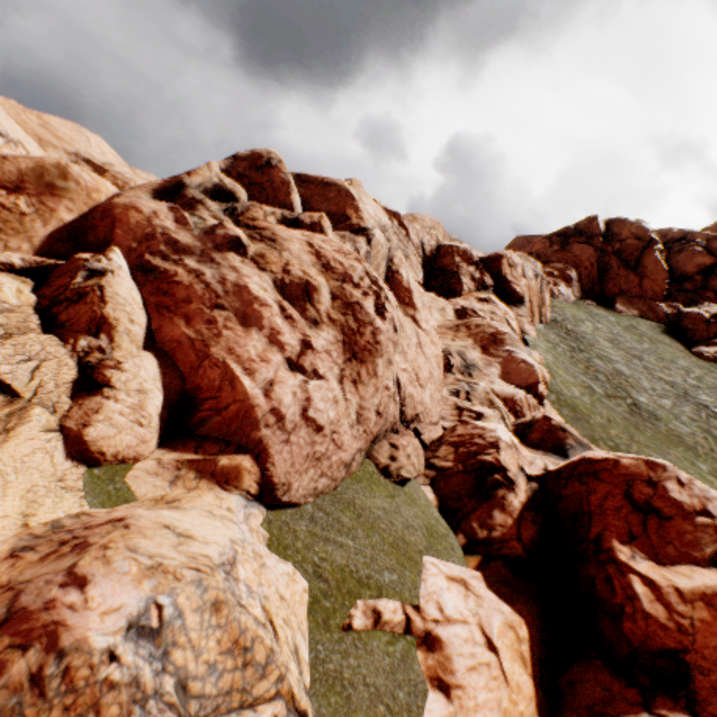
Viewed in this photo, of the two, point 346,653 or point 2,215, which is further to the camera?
point 2,215

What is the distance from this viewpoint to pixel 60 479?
27.0ft

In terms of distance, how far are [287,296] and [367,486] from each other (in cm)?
501

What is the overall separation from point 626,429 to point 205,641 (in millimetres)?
31790

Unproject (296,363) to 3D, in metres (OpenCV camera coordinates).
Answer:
(-1.41, 0.14, 11.48)

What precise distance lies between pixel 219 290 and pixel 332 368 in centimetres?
318

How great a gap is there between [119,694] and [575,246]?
64.1m

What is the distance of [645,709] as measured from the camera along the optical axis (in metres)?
9.34

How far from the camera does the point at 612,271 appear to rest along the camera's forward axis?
57.6 metres

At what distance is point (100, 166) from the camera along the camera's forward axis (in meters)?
76.6

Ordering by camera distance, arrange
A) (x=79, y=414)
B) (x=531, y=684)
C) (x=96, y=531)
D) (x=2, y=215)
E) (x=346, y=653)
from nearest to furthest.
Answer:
(x=96, y=531) < (x=346, y=653) < (x=79, y=414) < (x=531, y=684) < (x=2, y=215)

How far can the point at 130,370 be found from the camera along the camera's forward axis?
9850 mm

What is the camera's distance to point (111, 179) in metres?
75.8

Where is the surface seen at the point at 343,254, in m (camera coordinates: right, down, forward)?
(-0.41, -2.90, 14.19)

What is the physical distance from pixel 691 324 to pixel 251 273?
5656cm

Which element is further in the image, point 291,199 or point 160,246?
point 291,199

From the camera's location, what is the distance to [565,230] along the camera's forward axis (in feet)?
203

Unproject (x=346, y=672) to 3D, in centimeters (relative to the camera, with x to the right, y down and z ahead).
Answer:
(-19, 514, 800)

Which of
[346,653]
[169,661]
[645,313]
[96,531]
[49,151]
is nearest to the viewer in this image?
[169,661]

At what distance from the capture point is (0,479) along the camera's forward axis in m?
7.40

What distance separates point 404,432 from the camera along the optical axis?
1511 cm

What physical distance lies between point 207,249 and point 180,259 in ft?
2.30

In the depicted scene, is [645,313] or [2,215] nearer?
[2,215]
